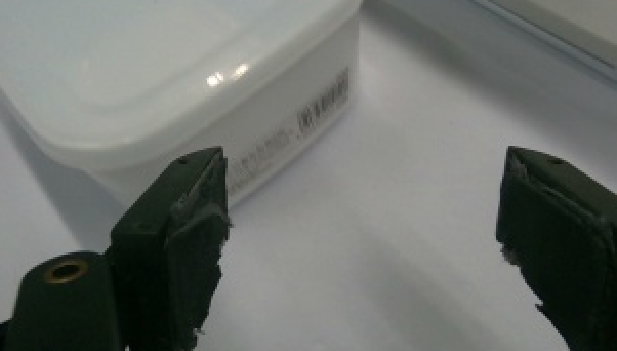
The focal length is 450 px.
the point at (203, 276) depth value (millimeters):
84
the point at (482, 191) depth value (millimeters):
162
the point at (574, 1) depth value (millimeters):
181
